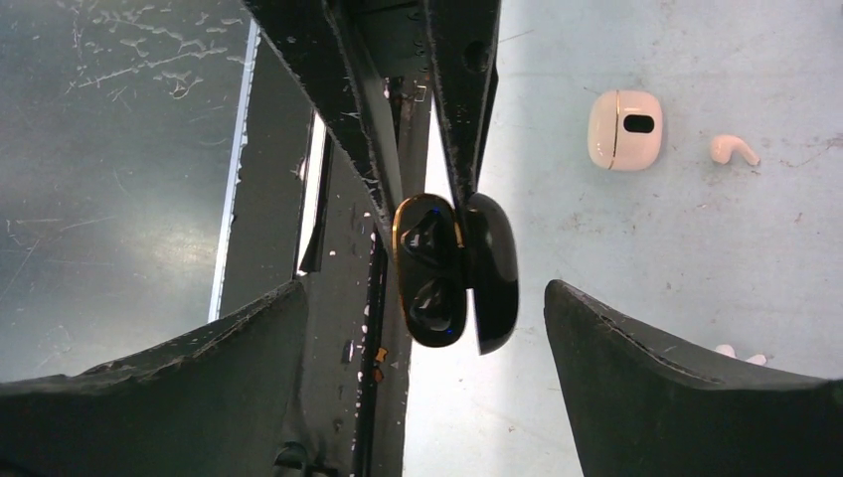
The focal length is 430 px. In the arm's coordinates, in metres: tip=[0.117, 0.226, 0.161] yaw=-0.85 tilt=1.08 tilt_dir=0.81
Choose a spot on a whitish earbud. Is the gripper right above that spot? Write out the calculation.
Whitish earbud: pixel (727, 144)
Going straight down, the gripper lands at: (423, 290)
Gap right in the picture ≈ 0.173 m
Gap up in the picture ≈ 0.097 m
Picture right, in the arm's axes = (cos(yaw), sin(yaw)) = (cos(-0.85), sin(-0.85)) = (0.660, -0.751)
Picture up, in the arm's axes = (-sin(yaw), cos(yaw)) = (0.751, 0.660)
Move = gap right × picture right + gap up × picture up = 0.173 × (0.660, -0.751) + 0.097 × (0.751, 0.660) = (0.187, -0.066) m
Target = tip + move = (0.117, 0.226) + (0.187, -0.066) = (0.304, 0.160) m
Distance to move = √(0.187² + (-0.066)²) = 0.198 m
Lined up (within 0.02 m)? 0.198 ≥ 0.02, so no
